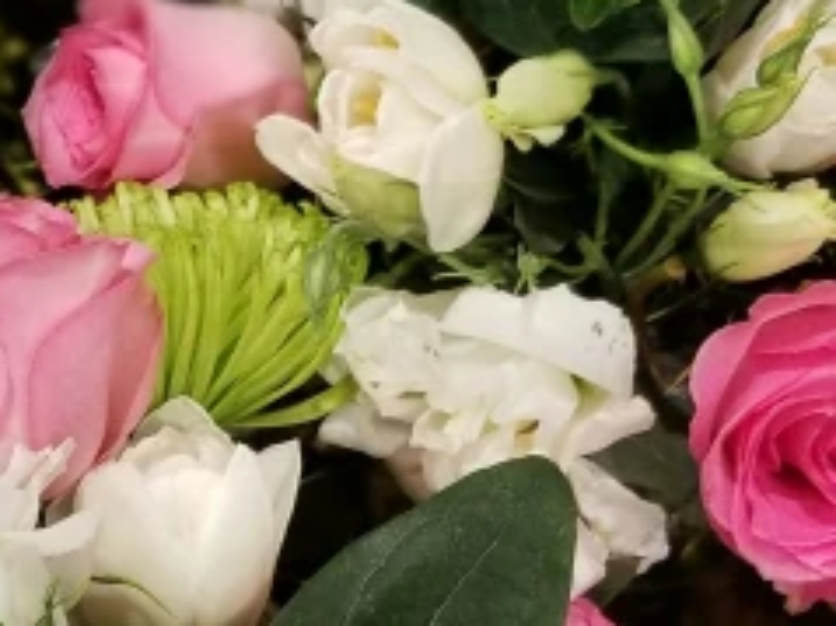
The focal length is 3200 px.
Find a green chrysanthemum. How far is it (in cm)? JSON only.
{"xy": [239, 295], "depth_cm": 51.4}
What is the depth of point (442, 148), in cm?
50.9
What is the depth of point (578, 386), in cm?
51.4
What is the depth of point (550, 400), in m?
0.509
